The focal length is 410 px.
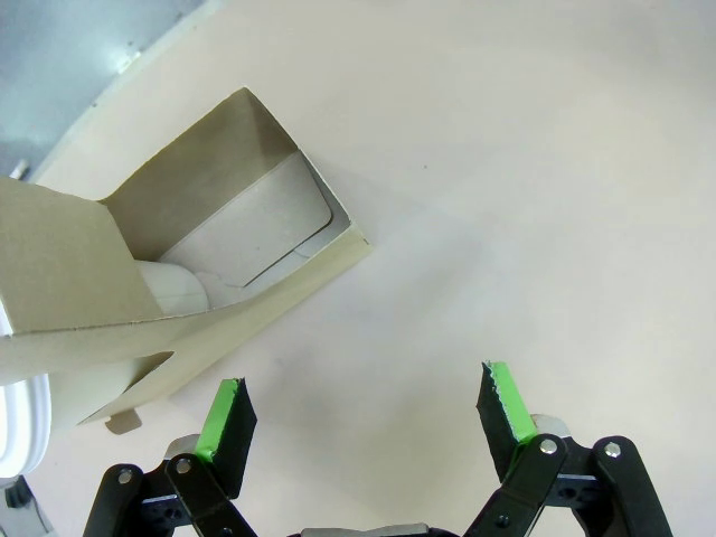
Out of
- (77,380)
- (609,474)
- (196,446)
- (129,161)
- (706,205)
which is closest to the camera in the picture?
(609,474)

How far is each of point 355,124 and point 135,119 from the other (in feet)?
0.606

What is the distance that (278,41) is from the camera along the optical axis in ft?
0.883

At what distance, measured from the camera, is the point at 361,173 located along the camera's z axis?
9.89 inches

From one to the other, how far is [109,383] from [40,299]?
0.241 ft

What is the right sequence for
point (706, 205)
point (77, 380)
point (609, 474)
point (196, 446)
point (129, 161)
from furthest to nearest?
point (129, 161) → point (706, 205) → point (77, 380) → point (196, 446) → point (609, 474)

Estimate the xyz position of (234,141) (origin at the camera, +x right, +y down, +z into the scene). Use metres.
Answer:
(-0.065, -0.070, 0.200)

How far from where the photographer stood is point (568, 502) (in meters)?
0.087

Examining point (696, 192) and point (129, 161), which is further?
point (129, 161)

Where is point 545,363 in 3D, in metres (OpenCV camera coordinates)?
(0.114, 0.054, 0.225)

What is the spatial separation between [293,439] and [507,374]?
0.163 m

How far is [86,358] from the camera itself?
0.115 m

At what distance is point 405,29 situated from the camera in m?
0.256

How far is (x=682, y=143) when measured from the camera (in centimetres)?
22.0

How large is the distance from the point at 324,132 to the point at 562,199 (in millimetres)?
160

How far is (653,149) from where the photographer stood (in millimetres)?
223

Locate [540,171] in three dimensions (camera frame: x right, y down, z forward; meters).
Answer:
(0.117, -0.065, 0.235)

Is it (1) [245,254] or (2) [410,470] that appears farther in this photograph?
(1) [245,254]

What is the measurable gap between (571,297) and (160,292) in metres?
0.237

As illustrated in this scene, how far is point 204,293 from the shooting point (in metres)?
0.251

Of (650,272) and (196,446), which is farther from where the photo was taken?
(650,272)

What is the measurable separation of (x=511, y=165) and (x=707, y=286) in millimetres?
171

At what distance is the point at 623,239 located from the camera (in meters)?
0.223
